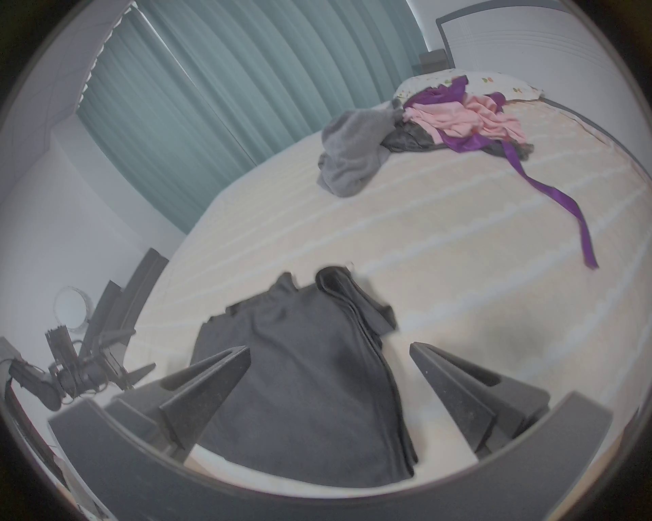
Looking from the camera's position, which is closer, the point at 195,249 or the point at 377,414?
the point at 377,414

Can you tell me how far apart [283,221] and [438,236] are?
305 mm

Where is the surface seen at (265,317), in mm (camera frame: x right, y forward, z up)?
(-75, 208, -71)

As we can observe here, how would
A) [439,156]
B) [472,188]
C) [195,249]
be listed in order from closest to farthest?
[472,188] < [439,156] < [195,249]

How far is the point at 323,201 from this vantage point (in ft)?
1.148

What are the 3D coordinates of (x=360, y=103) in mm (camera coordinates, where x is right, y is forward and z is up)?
(264, 1056, 1201)

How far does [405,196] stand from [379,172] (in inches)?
4.39

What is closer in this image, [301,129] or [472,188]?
[472,188]

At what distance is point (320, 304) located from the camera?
7.45 inches

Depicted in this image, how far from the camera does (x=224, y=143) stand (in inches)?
49.46

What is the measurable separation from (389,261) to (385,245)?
0.082 feet

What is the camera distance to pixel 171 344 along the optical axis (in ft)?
1.068

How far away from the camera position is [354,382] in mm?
128

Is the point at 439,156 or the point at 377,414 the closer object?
the point at 377,414

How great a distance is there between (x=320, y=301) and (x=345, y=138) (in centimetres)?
29.1

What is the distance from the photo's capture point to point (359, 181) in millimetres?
311

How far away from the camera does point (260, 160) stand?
1.407 m

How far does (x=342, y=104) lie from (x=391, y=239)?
1.443 metres

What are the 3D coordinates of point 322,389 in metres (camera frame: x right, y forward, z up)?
(-0.003, 0.134, -0.112)

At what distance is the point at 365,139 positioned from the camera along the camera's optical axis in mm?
302

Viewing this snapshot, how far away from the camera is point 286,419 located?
12.8 centimetres

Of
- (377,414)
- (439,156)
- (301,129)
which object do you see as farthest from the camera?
(301,129)

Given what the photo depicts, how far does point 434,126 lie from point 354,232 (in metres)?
0.302
